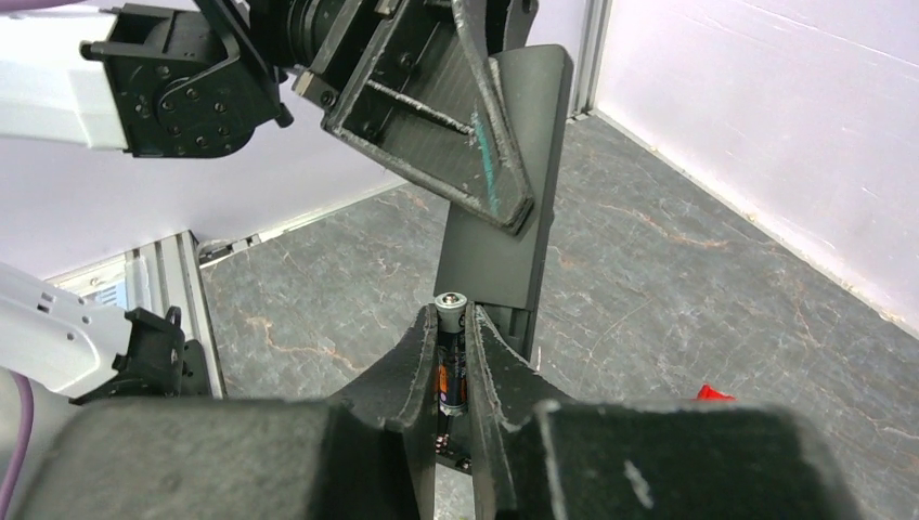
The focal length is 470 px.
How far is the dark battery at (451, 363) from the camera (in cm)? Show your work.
True span ≈ 4.1 cm
Opposite edges: (451, 293), (451, 415)
Apparent span = 415 − 293 = 122 px
Depth = focal length × true span ÷ apparent span = 470 × 4.1 ÷ 122 = 15.8 cm
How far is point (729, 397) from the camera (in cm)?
48.6
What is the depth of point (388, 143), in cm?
18.5
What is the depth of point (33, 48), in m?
0.212
